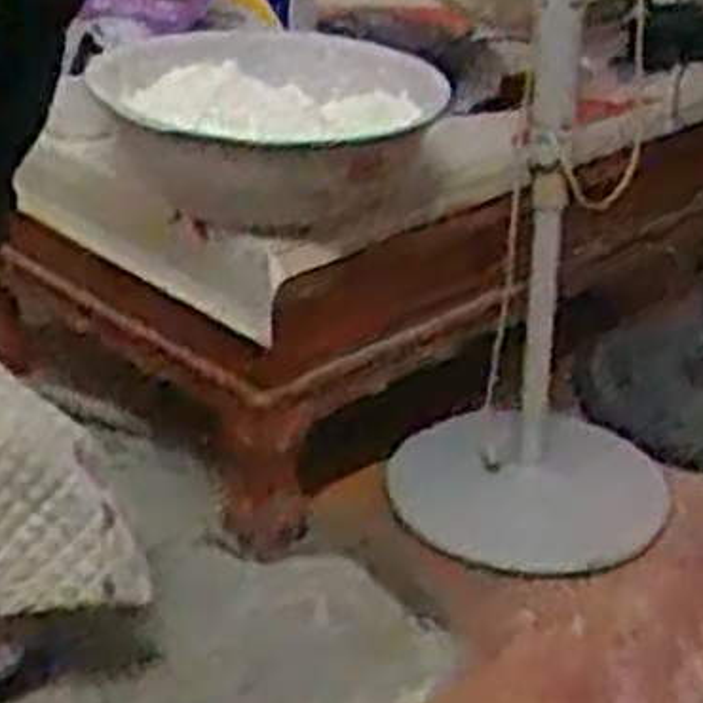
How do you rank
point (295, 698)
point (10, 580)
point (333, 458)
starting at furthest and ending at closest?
point (333, 458)
point (295, 698)
point (10, 580)

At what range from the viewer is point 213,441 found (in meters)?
1.860

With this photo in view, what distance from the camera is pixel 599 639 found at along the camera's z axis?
1723 millimetres

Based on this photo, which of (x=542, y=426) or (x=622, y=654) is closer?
(x=622, y=654)

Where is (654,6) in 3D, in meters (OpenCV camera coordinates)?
(0.430, -0.489, 1.987)

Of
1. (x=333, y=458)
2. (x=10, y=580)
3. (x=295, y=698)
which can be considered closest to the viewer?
(x=10, y=580)

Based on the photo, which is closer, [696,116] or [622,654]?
[622,654]

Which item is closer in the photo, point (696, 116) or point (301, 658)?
point (301, 658)

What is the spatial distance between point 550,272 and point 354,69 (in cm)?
40.9

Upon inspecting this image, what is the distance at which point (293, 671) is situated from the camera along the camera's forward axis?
1639 millimetres

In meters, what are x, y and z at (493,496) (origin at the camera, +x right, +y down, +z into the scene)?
(0.191, 0.196, 1.915)

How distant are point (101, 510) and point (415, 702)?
1.407ft

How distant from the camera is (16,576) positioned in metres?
1.453

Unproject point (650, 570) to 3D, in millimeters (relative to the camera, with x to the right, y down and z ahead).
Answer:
(382, 280, 1801)

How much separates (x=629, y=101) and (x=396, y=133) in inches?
18.94

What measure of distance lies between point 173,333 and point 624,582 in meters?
0.651

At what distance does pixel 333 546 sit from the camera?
1884mm

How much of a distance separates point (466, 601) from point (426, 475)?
7.90 inches

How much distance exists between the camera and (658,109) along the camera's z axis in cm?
197.8

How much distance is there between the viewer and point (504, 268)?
192.2cm

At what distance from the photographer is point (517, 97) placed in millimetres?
1887

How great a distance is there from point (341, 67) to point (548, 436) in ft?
1.919

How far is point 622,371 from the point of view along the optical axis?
203.5cm
